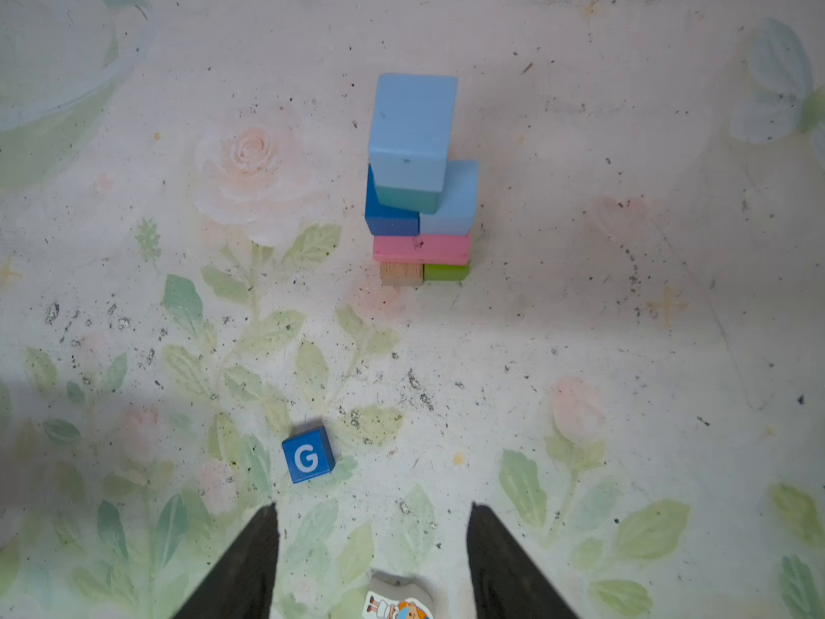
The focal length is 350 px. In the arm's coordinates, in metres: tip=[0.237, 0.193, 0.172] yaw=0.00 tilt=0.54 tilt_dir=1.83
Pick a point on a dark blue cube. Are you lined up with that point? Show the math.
Dark blue cube: at (308, 448)
Where the gripper would land: (403, 413)
Error right in the picture: about -0.068 m
Error up in the picture: about -0.021 m
Picture right, in the arm's axes = (cos(yaw), sin(yaw)) = (cos(0.00), sin(0.00)) = (1.000, 0.000)
Picture up, in the arm's axes = (-sin(yaw), cos(yaw)) = (0.000, 1.000)
Move = error right * picture right + error up * picture up = -0.068 * (1.000, 0.000) + (-0.021) * (0.000, 1.000) = (-0.068, -0.021) m
Target = tip + move = (0.237, 0.193) + (-0.068, -0.021) = (0.169, 0.172) m
Length of the move = sqrt((-0.068)^2 + (-0.021)^2) = 0.071 m
Lined up (within 0.02 m)? 0.071 >= 0.02, so no
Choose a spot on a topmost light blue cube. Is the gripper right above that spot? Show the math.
Topmost light blue cube: at (414, 99)
Where the gripper would land: (403, 413)
Error right in the picture: about 0.013 m
Error up in the picture: about 0.132 m
Picture right, in the arm's axes = (cos(yaw), sin(yaw)) = (cos(0.00), sin(0.00)) = (1.000, 0.000)
Picture up, in the arm's axes = (-sin(yaw), cos(yaw)) = (0.000, 1.000)
Move = error right * picture right + error up * picture up = 0.013 * (1.000, 0.000) + 0.132 * (0.000, 1.000) = (0.013, 0.132) m
Target = tip + move = (0.237, 0.193) + (0.013, 0.132) = (0.250, 0.325) m
Length of the move = sqrt(0.013^2 + 0.132^2) = 0.133 m
Lined up (within 0.02 m)? 0.133 >= 0.02, so no
